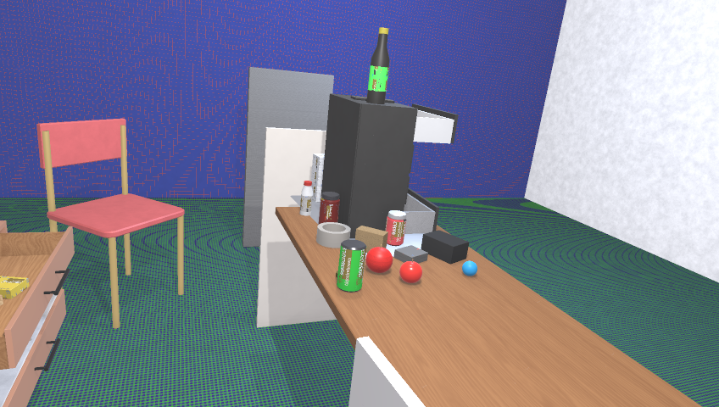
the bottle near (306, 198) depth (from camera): 1.70 metres
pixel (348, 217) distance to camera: 1.52 metres
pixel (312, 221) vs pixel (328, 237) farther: pixel (312, 221)
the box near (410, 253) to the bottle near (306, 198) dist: 0.50 metres
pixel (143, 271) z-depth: 2.58 metres
